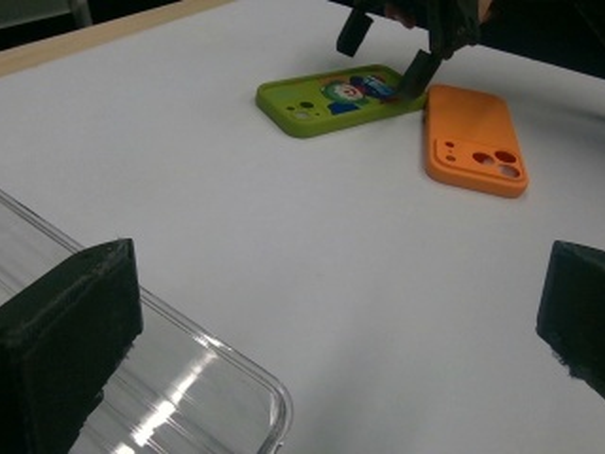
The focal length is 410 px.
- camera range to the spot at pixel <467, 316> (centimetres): 22.5
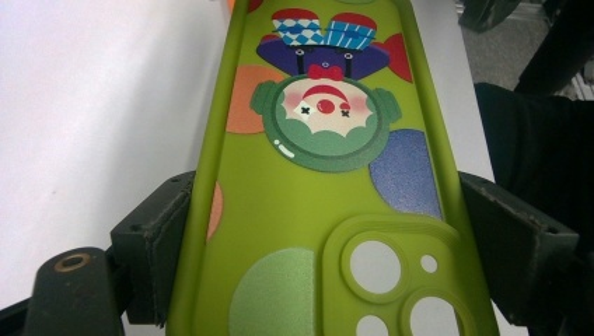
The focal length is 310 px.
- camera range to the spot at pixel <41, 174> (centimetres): 17.6
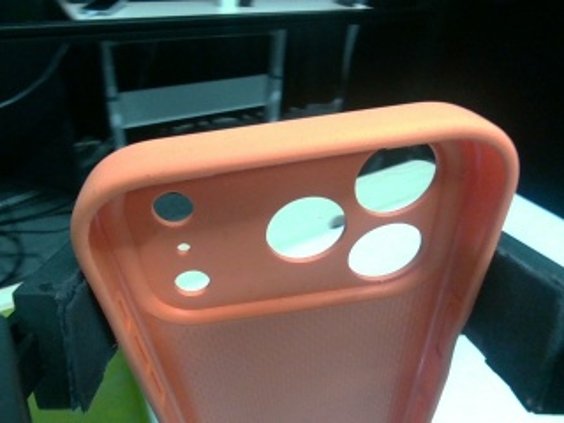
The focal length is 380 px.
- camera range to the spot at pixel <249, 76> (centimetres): 184.2
